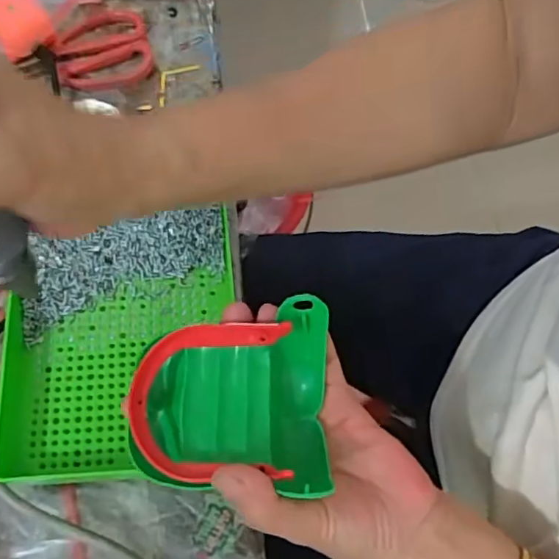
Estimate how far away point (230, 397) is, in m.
0.254
